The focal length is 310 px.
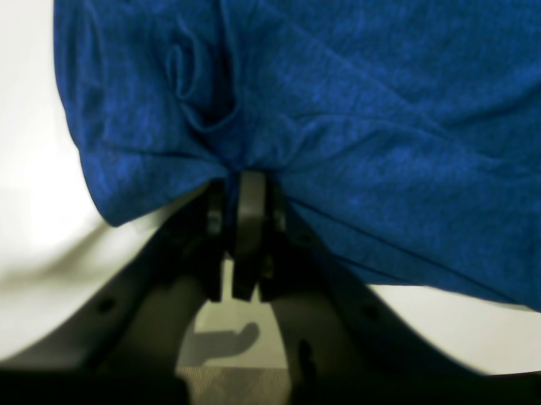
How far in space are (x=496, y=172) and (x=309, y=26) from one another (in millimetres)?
110

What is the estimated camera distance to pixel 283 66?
0.389 ft

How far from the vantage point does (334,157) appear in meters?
0.130

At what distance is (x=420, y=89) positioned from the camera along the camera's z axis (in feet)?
0.449

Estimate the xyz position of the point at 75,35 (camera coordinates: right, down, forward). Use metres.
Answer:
(-0.066, -0.056, 0.097)

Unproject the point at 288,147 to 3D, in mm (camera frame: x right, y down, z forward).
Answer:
(7, -22, 123)

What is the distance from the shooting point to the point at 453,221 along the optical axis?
149 mm

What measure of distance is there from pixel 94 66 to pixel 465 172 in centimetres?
15.9

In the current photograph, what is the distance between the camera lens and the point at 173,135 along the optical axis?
0.353 ft

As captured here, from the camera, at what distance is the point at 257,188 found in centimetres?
9.9

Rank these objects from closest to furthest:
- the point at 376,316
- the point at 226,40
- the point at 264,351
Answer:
the point at 376,316, the point at 226,40, the point at 264,351

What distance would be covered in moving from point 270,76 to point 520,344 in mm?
228

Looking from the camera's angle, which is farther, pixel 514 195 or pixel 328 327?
pixel 514 195

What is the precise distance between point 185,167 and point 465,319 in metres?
0.180

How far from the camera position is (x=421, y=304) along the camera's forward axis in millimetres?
165

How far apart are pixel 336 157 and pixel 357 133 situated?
13 mm

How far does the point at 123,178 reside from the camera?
0.105 m

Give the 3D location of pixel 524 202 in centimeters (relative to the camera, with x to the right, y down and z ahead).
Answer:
(12.2, 0.0, 15.8)

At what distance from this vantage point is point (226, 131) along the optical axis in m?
0.115

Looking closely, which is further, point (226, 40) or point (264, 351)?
point (264, 351)

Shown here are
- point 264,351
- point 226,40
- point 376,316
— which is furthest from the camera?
point 264,351

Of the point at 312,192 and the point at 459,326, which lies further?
the point at 459,326
